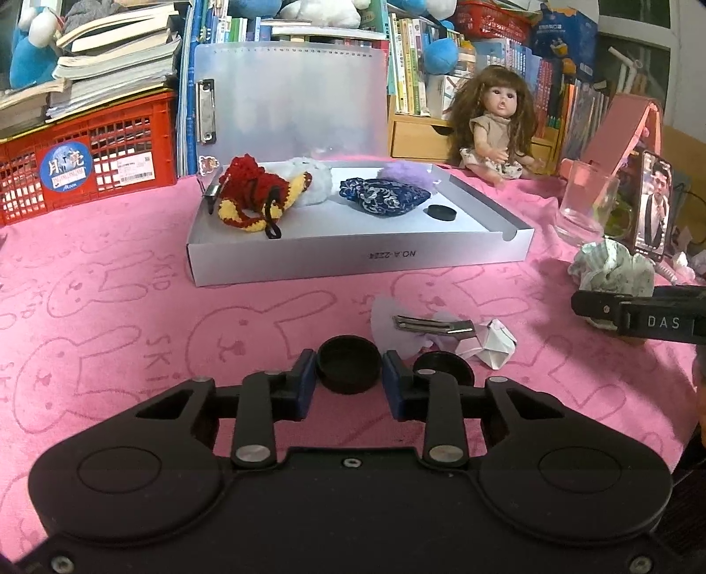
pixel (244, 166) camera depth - 0.327 m
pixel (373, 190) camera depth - 0.337 m
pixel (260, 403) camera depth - 0.079 m
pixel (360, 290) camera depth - 0.237 m
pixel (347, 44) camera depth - 0.473 m
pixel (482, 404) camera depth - 0.089 m
